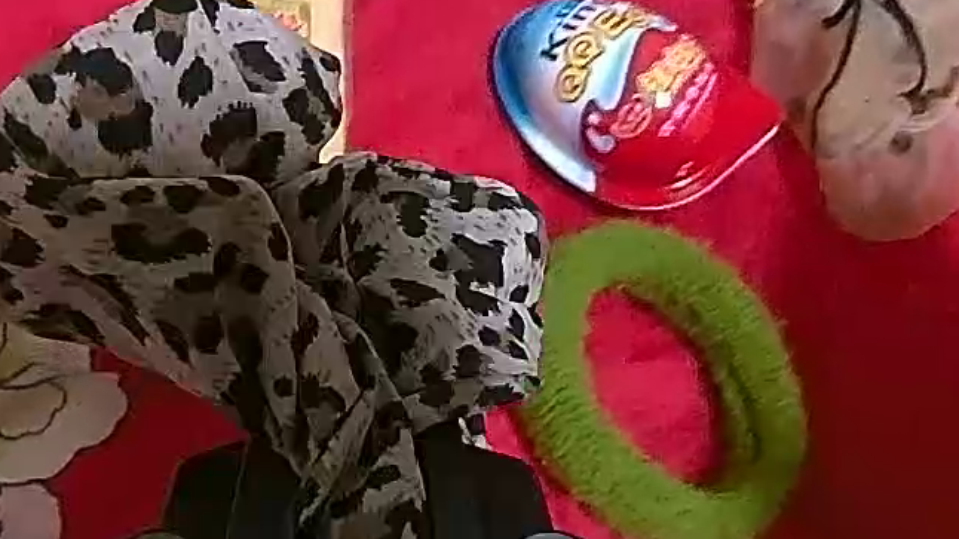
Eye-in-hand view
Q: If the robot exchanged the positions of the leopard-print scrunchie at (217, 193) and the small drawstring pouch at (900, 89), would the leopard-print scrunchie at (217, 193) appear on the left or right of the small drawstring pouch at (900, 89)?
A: right
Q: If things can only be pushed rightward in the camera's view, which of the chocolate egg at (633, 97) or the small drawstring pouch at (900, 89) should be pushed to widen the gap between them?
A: the small drawstring pouch
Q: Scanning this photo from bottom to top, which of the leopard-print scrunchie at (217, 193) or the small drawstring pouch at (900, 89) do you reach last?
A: the small drawstring pouch
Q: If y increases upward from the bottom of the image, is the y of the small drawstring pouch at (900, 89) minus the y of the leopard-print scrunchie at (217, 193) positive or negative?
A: positive
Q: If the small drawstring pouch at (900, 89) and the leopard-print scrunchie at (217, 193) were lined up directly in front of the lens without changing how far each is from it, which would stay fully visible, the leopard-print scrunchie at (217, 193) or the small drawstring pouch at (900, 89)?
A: the leopard-print scrunchie
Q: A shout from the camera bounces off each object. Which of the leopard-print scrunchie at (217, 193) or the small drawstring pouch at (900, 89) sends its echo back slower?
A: the small drawstring pouch
